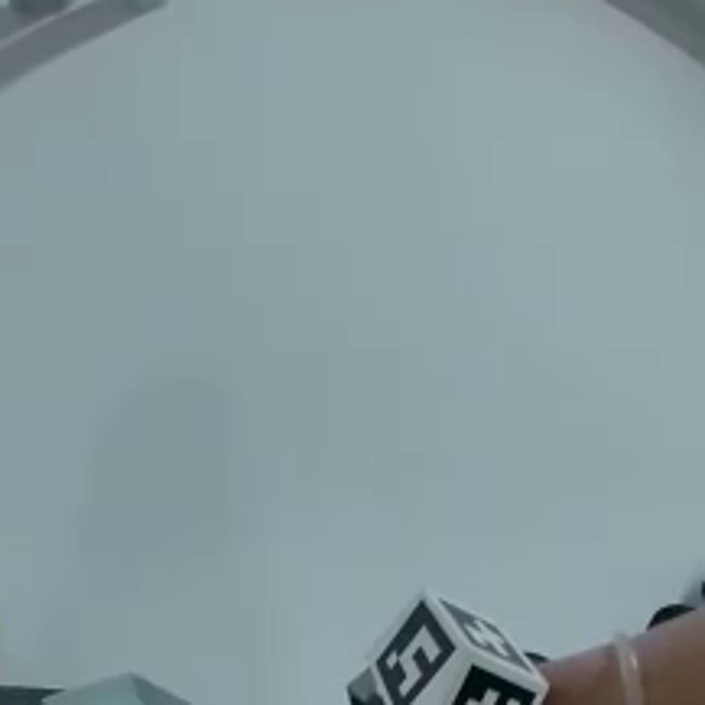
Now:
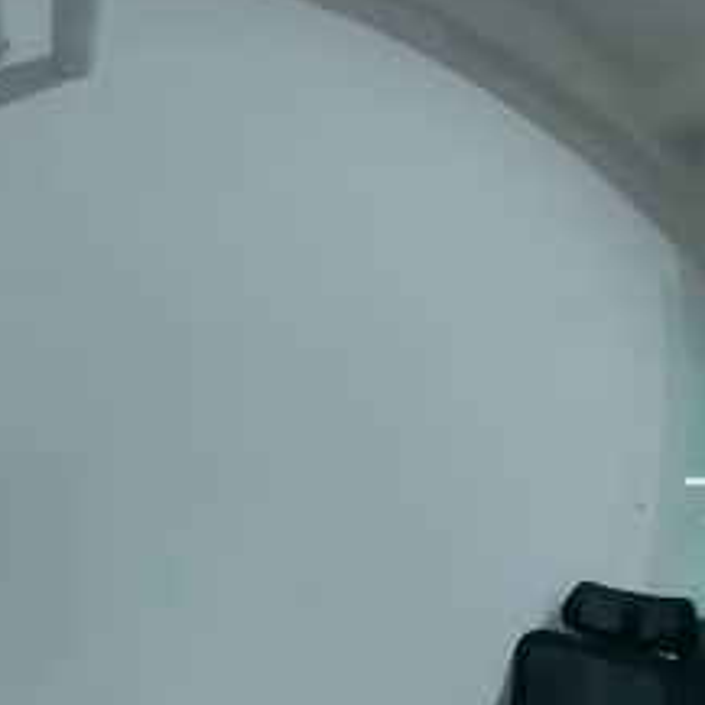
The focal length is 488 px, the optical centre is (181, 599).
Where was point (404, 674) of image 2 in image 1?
[519, 641]
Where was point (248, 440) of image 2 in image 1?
[351, 372]
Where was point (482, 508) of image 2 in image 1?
[618, 459]
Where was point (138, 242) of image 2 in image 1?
[226, 167]
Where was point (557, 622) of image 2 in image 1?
[696, 597]
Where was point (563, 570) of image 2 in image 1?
out of view
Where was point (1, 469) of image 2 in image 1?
[90, 406]
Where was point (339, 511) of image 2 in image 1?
[453, 453]
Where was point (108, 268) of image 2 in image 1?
[196, 196]
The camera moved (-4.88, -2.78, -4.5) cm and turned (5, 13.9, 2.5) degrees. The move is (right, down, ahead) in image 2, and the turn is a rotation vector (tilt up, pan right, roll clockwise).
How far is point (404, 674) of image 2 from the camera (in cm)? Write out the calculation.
Match in image 1: (519, 641)
Lens distortion: too large to triangulate
Estimated depth ~ 108.0 cm
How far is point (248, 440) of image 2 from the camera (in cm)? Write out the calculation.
Match in image 1: (351, 372)
Lens distortion: too large to triangulate
Estimated depth ~ 91.8 cm
